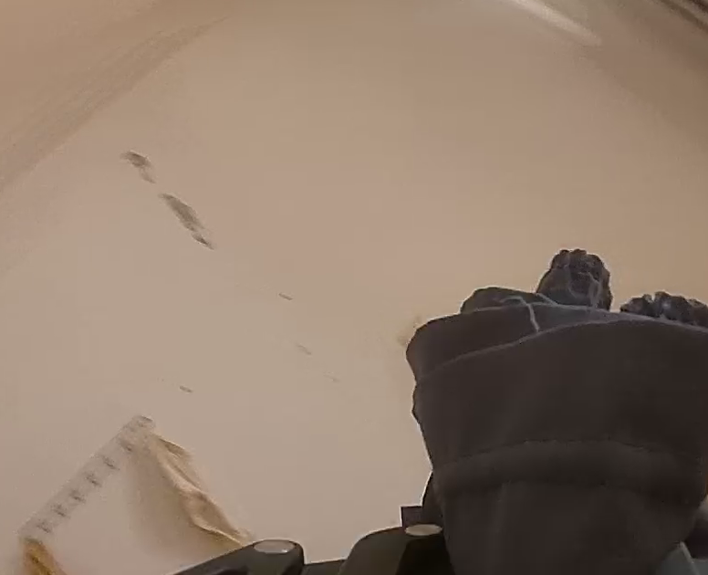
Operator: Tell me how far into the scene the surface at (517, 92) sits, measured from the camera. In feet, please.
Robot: 5.8 ft
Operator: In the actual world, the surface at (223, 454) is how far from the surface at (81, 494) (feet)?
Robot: 1.1 ft
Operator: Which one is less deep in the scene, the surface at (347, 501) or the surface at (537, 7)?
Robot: The surface at (347, 501)
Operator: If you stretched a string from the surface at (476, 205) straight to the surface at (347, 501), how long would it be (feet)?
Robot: 2.5 ft
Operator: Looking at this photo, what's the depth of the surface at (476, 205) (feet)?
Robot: 5.2 ft
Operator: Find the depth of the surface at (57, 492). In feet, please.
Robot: 4.4 ft
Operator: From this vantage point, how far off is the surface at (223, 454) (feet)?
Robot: 4.4 ft
